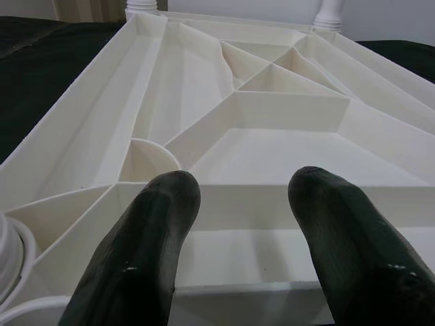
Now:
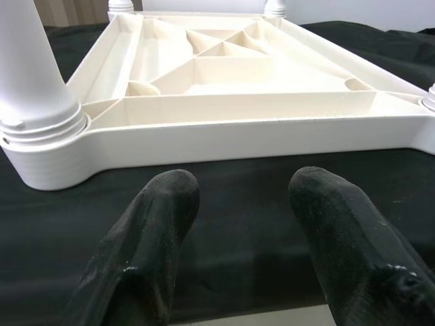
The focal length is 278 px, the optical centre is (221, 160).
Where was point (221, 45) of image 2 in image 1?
[269, 69]
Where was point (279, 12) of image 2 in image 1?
[333, 25]
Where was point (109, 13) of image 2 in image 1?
[127, 11]
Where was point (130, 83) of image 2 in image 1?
[133, 142]
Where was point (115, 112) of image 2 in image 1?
[95, 219]
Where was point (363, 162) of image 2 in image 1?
out of view
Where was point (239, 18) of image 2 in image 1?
[284, 29]
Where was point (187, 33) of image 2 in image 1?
[223, 47]
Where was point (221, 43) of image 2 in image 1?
[269, 67]
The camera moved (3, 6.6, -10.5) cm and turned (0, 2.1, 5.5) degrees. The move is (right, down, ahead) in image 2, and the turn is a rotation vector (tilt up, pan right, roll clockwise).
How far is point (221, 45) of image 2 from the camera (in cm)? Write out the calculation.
In image 1: (269, 69)
Lens distortion: small
Corrected for the turn = (269, 69) rotated by (0, -2.1, -5.5) degrees = (250, 66)
Disparity in x = 250 - 221 = 29 px
Pixels from centre = 250 - 221 = 29 px
Depth = (focal length * move right - pixels from centre * move ahead) / disparity = (278 * 3 - 29 * (-10.5)) / 29 = (834 - (-304.5)) / 29 = 1138.5 / 29 = 39.3 cm
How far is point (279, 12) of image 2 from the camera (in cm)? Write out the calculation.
In image 1: (333, 25)
Lens distortion: small
Corrected for the turn = (333, 25) rotated by (0, -2.1, -5.5) degrees = (308, 17)
Disparity in x = 308 - 279 = 29 px
Pixels from centre = 308 - 221 = 87 px
Depth = (focal length * move right - pixels from centre * move ahead) / disparity = (278 * 3 - 87 * (-10.5)) / 29 = (834 - (-913.5)) / 29 = 1747.5 / 29 = 60.3 cm
